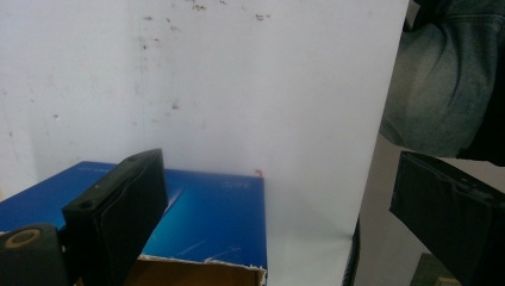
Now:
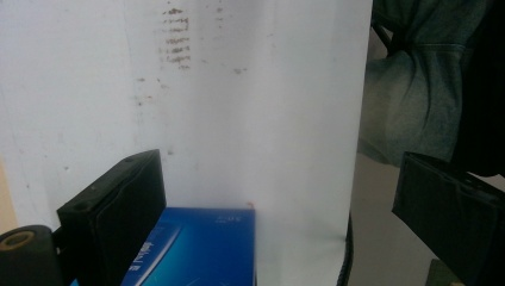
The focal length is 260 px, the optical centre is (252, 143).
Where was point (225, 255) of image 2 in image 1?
[234, 219]
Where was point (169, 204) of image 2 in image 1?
[170, 165]
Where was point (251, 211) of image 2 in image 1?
[260, 180]
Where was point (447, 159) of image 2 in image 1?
[466, 143]
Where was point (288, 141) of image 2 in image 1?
[308, 103]
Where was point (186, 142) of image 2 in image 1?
[194, 96]
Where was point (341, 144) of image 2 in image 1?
[365, 112]
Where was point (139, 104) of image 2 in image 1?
[144, 47]
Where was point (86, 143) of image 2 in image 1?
[80, 89]
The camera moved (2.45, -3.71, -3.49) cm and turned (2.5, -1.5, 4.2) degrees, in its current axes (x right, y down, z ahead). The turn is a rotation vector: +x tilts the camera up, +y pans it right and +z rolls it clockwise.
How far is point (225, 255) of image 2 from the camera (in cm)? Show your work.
Same point in image 1: (234, 219)
Lens distortion: small
Corrected for the turn = (234, 219) rotated by (-2.5, 1.5, -4.2) degrees = (247, 232)
Disparity in y = 232 - 255 = -23 px
Pixels from centre = 232 - 143 = 89 px
Depth = (focal length · move down - pixels from centre · move ahead) / disparity = (260 · (-3.71) - 89 · (-3.49)) / (-23) = (-964.6 - (-310.61)) / (-23) = -653.99 / (-23) = 28.4 cm
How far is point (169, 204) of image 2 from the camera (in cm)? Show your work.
Same point in image 1: (170, 165)
Lens distortion: small
Corrected for the turn = (170, 165) rotated by (-2.5, 1.5, -4.2) degrees = (179, 182)
Disparity in y = 182 - 204 = -22 px
Pixels from centre = 182 - 143 = 39 px
Depth = (focal length · move down - pixels from centre · move ahead) / disparity = (260 · (-3.71) - 39 · (-3.49)) / (-22) = (-964.6 - (-136.11)) / (-22) = -828.49 / (-22) = 37.7 cm
